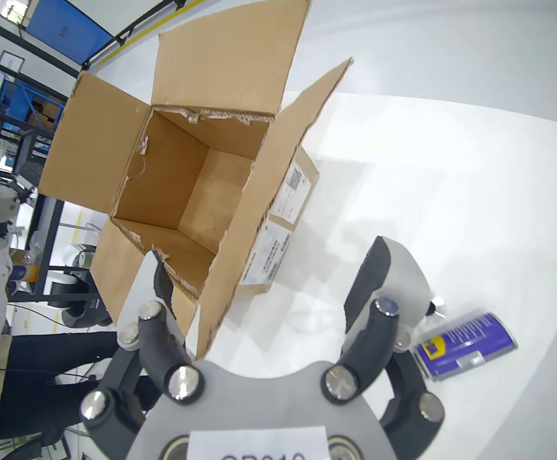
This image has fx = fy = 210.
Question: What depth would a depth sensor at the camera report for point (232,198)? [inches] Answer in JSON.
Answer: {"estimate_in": 17.8}

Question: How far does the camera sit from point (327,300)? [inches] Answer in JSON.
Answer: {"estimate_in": 13.1}

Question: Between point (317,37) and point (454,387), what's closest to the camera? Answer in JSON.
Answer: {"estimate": "point (454,387)"}

